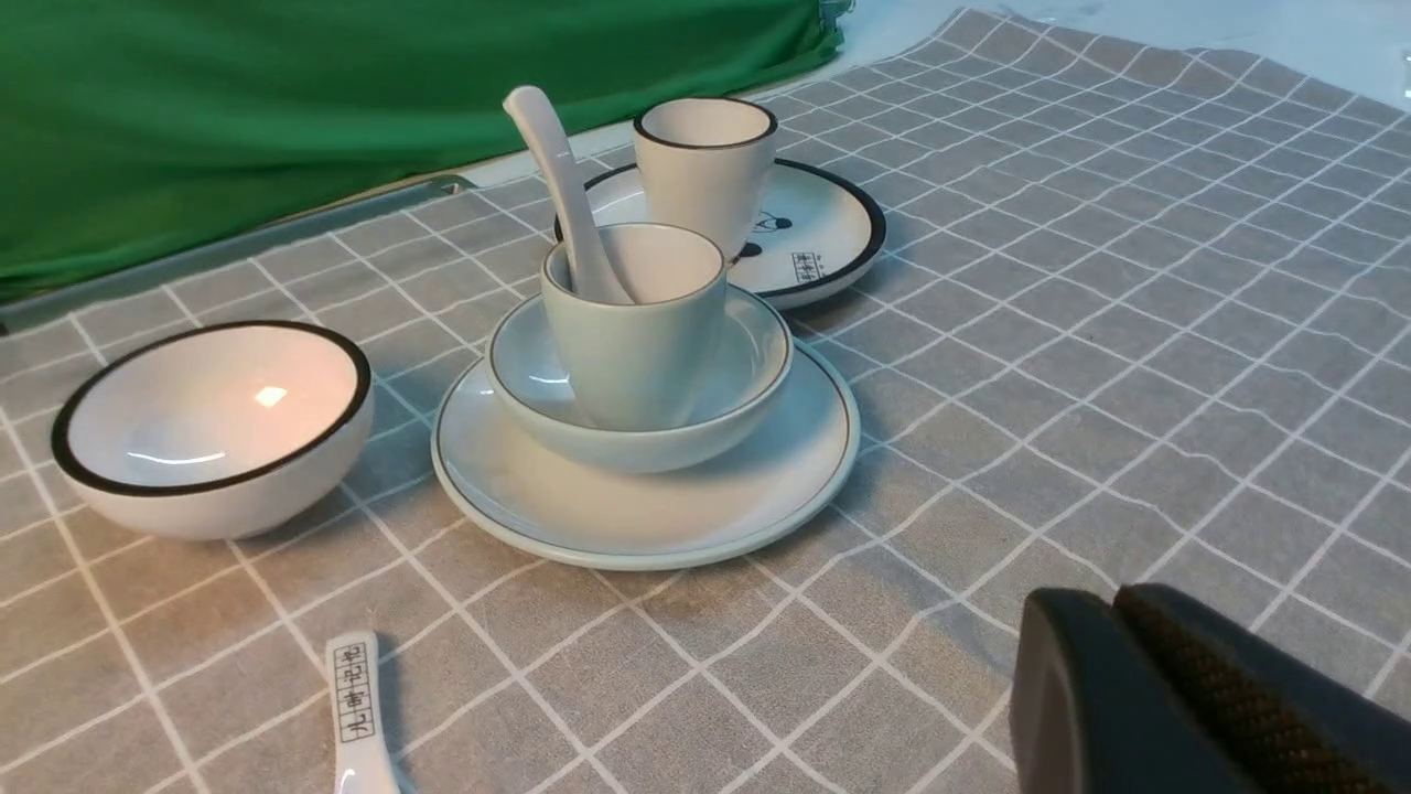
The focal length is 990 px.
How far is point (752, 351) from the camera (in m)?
0.427
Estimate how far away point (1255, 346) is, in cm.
51.0
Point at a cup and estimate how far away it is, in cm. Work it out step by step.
Position in the image: (702, 139)
Edge pixels: (635, 153), (764, 188)
Span in pixels = √((764 − 635)² + (188 − 153)²) = 134 px
Actual span ≈ 7.1 cm
Distance from the camera = focal length × actual span / span in pixels = 990 × 7.1 / 134 = 52.5 cm
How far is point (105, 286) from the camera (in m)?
0.550
